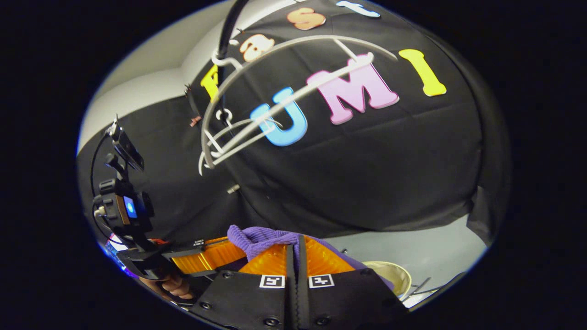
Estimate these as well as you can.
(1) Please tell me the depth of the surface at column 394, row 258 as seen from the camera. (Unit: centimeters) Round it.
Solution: 66cm
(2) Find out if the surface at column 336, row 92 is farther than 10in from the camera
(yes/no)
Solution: Yes
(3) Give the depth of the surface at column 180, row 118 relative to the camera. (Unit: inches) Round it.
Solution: 36in
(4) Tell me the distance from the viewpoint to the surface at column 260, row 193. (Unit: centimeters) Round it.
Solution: 109cm
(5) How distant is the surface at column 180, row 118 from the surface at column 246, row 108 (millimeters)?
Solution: 707mm
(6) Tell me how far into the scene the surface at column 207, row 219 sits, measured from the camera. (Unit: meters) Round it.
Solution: 1.02m
